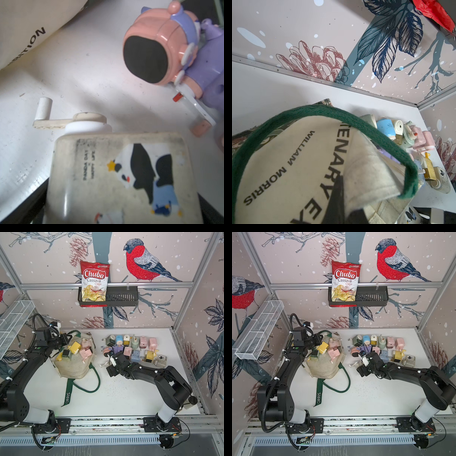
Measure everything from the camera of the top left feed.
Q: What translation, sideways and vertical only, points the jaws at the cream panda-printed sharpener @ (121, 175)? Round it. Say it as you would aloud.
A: zero centimetres to the right / four centimetres up
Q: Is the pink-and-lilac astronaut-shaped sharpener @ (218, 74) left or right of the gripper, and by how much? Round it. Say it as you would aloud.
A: ten centimetres to the right
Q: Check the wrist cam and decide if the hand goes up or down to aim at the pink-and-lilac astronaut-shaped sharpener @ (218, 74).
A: up
